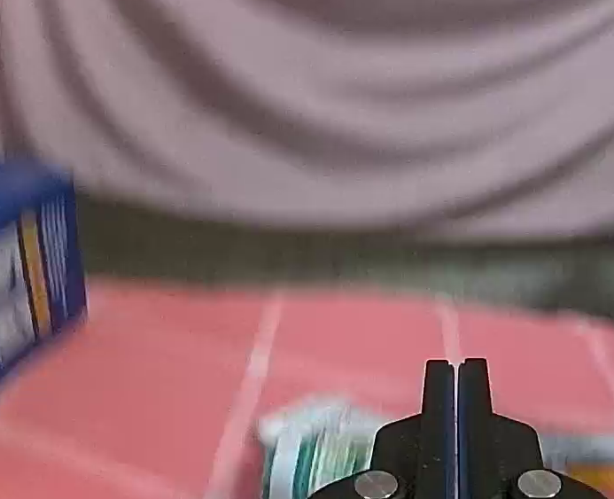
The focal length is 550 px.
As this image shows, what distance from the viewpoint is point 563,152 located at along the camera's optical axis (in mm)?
940

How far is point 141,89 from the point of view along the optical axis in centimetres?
94.7

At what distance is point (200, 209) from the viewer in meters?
1.032

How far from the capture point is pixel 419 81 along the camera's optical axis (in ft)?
3.031

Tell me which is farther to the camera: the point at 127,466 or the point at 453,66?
the point at 453,66

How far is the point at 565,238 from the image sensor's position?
1034 millimetres

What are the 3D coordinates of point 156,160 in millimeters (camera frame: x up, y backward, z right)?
(161, -994, -290)

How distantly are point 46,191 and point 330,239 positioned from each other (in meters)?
0.946

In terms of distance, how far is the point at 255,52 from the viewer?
3.008ft

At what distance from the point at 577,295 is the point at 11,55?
1.317 m

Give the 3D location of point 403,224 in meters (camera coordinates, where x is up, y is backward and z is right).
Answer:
(0.048, -1.032, 0.185)

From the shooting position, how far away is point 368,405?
25.3 centimetres

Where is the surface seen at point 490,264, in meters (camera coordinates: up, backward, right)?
(-0.034, -1.139, 0.398)

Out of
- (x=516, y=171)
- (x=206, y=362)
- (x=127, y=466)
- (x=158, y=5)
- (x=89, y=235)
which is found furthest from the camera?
(x=89, y=235)

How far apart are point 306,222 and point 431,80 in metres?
0.353

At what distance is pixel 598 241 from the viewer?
108.2cm

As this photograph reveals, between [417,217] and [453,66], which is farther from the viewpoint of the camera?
[417,217]

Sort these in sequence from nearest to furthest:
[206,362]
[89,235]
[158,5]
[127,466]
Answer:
[127,466] < [206,362] < [158,5] < [89,235]

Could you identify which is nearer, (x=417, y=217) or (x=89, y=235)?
(x=417, y=217)

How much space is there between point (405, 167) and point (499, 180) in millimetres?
181

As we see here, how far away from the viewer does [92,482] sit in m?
0.177

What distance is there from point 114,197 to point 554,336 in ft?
3.287

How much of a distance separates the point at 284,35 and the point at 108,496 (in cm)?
86.7
